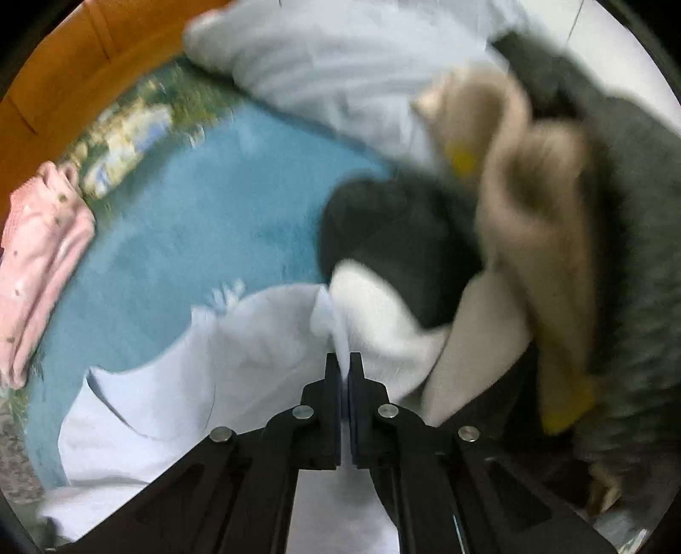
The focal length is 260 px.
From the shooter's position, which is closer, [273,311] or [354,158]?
[273,311]

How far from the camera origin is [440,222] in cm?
14.8

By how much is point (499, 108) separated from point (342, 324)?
0.557ft

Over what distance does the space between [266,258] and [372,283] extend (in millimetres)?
99

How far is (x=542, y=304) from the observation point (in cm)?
9.8

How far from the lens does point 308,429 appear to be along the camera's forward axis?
75 millimetres

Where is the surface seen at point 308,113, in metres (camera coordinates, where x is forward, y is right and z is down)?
(0.229, -0.032, -0.191)

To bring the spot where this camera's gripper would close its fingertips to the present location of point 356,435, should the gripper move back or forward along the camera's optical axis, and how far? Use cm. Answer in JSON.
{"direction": "back", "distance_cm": 5.7}

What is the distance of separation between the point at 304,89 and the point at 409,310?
9.74 inches

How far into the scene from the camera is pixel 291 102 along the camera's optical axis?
228mm

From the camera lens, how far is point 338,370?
0.347 ft

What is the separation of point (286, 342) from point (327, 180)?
0.473 ft

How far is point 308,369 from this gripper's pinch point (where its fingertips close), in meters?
0.04

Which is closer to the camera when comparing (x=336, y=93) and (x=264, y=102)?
(x=336, y=93)

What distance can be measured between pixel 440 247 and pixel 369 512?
186 mm

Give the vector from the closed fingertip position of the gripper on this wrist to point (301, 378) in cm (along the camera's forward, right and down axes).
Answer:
(3.1, -2.5, 1.8)

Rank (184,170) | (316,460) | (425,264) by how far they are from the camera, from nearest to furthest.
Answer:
(316,460) → (425,264) → (184,170)

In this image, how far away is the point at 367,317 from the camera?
131 mm

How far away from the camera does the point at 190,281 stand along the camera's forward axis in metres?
0.19

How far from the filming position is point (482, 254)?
14.4cm

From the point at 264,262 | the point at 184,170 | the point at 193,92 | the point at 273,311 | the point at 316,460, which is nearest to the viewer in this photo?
the point at 316,460

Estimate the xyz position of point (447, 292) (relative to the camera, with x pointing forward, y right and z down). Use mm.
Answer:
(139, 62, 0)

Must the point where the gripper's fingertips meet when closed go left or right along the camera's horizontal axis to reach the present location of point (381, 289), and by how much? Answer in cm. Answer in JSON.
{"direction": "right", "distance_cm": 2.1}

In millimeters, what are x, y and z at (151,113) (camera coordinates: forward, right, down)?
(287, -331, -319)

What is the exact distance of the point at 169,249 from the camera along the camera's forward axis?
0.668 feet

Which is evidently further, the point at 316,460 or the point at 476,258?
the point at 476,258

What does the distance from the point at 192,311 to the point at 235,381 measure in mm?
68
